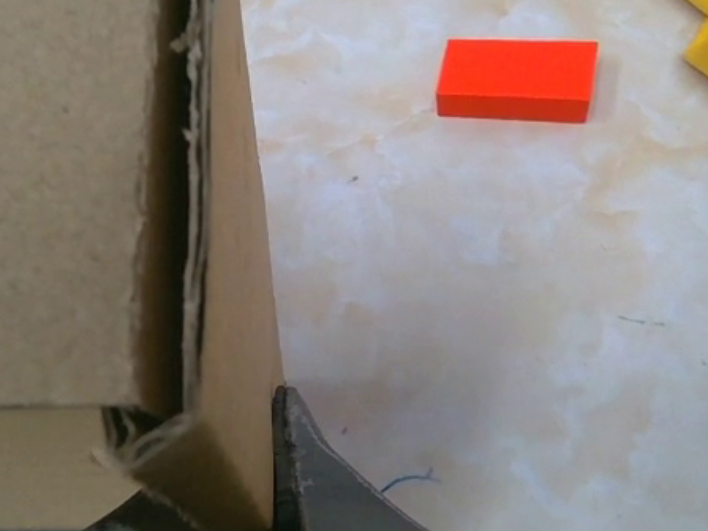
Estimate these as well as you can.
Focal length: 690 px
Check whether the distance from the camera to point (406, 116) is below 370 millimetres. Reply YES or NO. YES
depth of point (566, 403)
[mm] Don't use digits. two hundred two millimetres
Let me know the depth of point (471, 457). [mm] Don't use digits. one hundred ninety-nine millimetres
If I'm looking through this camera, how far away is point (528, 457), in mm? Don't use digits. one hundred ninety-six millimetres
Which one is closer to the lens, point (519, 141) or point (519, 525), in this image? point (519, 525)
Find the distance between point (48, 337) and the camera. [mm] Don't use digits. fifty-eight millimetres
need distance point (528, 457) to point (406, 116)
[mm] Don't use digits. one hundred twenty-eight millimetres
